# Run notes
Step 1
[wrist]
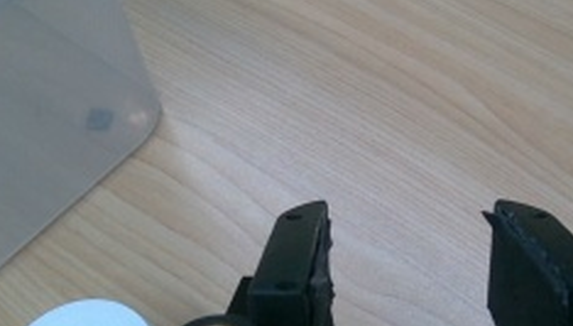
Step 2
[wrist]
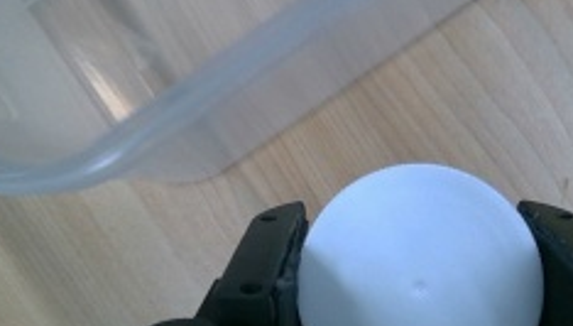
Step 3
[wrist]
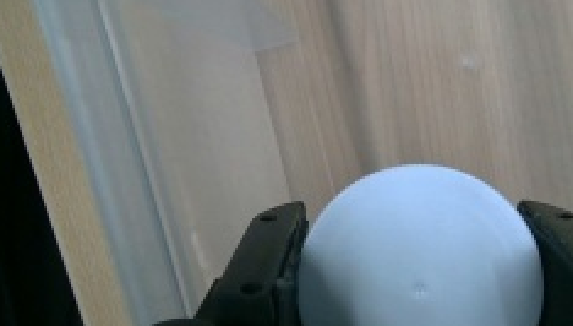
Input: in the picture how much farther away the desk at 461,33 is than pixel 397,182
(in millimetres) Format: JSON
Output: {"answer_mm": 87}
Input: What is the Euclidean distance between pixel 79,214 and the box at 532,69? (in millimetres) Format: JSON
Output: {"answer_mm": 164}
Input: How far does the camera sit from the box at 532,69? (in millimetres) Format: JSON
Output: {"answer_mm": 166}
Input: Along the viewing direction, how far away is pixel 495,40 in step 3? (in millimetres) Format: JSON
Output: {"answer_mm": 167}
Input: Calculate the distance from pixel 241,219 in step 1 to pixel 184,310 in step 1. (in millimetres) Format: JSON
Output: {"answer_mm": 42}
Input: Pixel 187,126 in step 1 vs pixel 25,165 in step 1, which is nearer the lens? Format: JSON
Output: {"answer": "pixel 25,165 in step 1"}
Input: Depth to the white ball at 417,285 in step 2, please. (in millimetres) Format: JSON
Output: {"answer_mm": 77}
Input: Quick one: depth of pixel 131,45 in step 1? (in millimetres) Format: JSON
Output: {"answer_mm": 218}
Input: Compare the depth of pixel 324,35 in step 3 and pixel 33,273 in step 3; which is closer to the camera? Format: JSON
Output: {"answer": "pixel 324,35 in step 3"}
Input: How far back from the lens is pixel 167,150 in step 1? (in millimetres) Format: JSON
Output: {"answer_mm": 243}
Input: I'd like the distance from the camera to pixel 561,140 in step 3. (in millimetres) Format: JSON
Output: {"answer_mm": 166}
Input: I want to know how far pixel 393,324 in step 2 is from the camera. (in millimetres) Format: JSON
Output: {"answer_mm": 77}
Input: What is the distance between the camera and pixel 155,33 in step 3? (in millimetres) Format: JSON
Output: {"answer_mm": 190}
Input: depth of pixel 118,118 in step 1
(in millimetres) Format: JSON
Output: {"answer_mm": 227}
